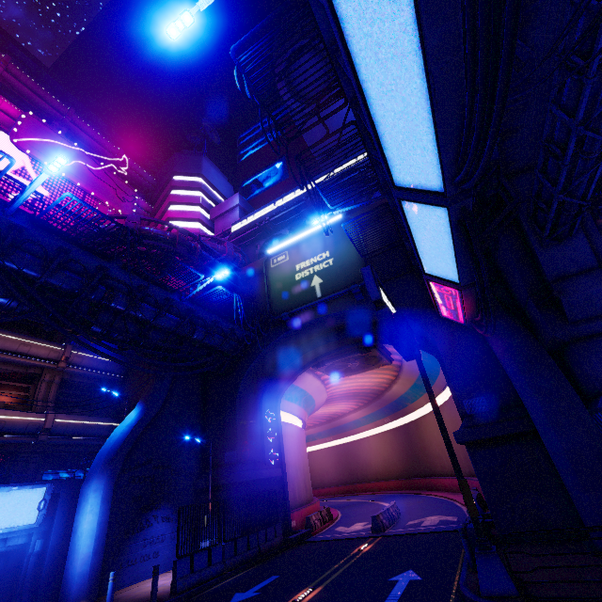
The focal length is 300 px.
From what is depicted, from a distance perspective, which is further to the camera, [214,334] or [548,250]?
[214,334]

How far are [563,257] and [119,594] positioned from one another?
22708mm

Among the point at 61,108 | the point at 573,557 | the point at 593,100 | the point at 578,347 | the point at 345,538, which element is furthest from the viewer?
the point at 61,108

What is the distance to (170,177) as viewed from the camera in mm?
35969

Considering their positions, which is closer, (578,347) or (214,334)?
(578,347)

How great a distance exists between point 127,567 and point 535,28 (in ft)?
83.1

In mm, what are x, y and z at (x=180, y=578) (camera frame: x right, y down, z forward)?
(-4809, 11060, 11977)

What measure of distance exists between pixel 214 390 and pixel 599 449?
19.8 meters

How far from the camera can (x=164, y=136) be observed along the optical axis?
52.1 m

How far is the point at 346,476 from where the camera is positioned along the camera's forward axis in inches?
2037

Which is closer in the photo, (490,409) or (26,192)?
(26,192)

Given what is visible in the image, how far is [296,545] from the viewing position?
1788cm

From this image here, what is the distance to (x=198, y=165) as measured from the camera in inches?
1471

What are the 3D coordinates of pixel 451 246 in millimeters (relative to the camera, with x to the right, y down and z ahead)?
(4599, -1658, 9227)

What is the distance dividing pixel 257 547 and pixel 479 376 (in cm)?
1425

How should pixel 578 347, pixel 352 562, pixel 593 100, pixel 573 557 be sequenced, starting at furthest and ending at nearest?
pixel 352 562 > pixel 578 347 > pixel 573 557 > pixel 593 100

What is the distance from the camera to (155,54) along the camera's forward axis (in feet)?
162

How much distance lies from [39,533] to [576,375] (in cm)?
2388

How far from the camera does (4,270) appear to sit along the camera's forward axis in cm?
1151

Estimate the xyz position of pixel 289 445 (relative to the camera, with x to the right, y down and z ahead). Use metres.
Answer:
(-1.00, 12.25, 25.55)

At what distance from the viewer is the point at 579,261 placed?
1139cm

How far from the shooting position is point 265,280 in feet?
73.3

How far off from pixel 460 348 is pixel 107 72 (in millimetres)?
69791
